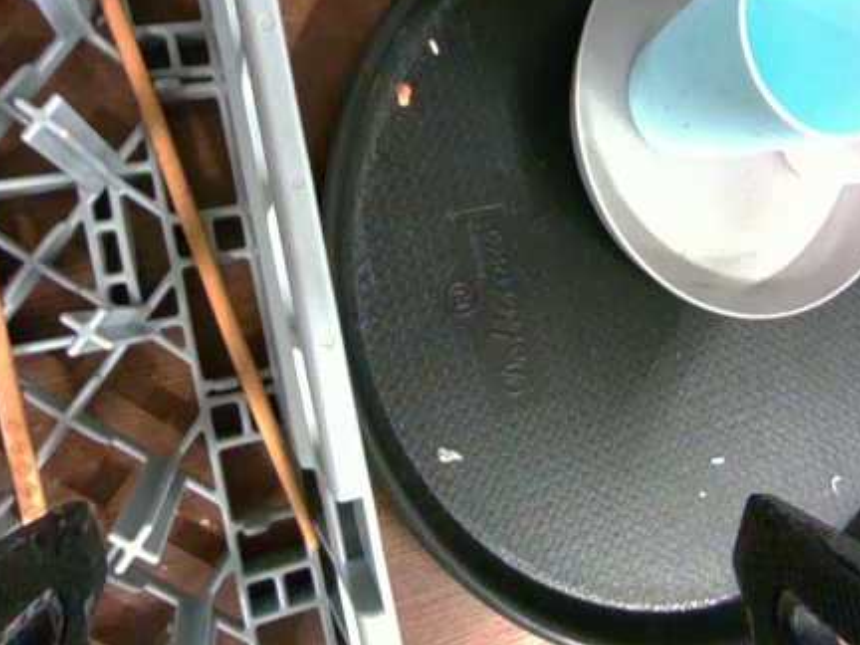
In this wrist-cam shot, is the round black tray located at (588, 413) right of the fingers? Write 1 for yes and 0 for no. 1
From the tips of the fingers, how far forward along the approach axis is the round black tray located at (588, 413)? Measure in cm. 16.8 centimeters
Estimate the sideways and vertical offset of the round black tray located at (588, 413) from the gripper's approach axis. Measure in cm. 7.4 centimeters right, 9.8 centimeters down
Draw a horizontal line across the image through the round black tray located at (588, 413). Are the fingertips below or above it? below
